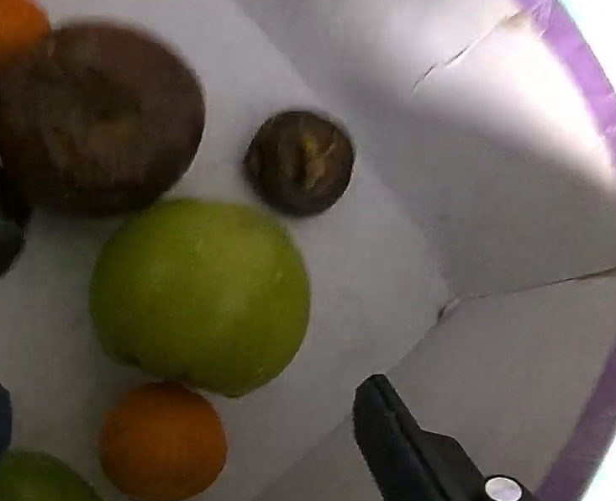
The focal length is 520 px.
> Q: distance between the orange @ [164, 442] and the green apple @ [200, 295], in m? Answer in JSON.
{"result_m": 0.047}
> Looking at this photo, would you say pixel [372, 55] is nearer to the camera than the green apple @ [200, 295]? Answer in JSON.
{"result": false}
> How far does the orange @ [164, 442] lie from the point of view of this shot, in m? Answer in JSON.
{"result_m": 0.138}
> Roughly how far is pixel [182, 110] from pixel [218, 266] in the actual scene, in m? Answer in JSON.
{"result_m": 0.046}
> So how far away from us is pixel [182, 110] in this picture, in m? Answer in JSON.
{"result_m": 0.139}
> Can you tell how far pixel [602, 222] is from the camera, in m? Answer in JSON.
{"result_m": 0.146}
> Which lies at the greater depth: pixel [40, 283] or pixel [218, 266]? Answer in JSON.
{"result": "pixel [40, 283]"}
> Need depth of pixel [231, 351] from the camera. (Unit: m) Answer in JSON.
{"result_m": 0.131}
